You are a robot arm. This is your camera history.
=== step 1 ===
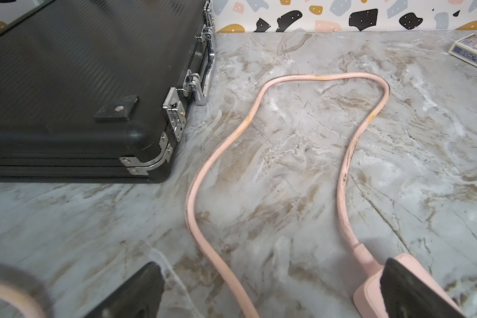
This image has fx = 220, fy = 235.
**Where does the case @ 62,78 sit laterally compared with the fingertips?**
Left 7.0 inches.

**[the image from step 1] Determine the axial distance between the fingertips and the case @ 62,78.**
About 5.1 inches.

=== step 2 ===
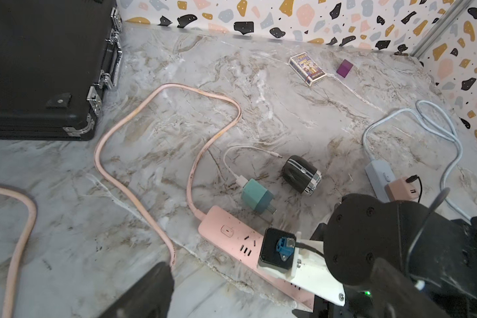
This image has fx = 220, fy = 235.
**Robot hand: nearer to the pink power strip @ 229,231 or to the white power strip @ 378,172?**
The pink power strip.

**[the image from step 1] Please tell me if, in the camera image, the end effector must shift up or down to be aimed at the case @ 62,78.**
Up.

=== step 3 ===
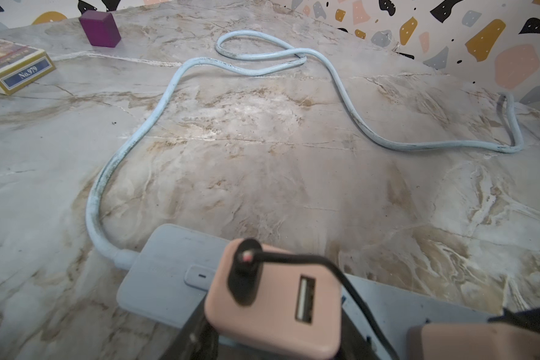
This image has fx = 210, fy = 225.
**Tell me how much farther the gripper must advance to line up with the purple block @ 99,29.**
About 10.0 inches.

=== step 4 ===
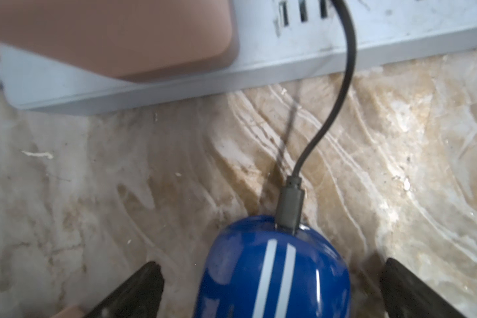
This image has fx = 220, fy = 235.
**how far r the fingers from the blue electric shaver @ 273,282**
About 1.2 inches.

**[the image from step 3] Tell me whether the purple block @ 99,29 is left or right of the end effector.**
Left.

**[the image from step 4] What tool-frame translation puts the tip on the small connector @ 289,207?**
Right 0.2 inches, then up 1.3 inches, then back 0.0 inches.

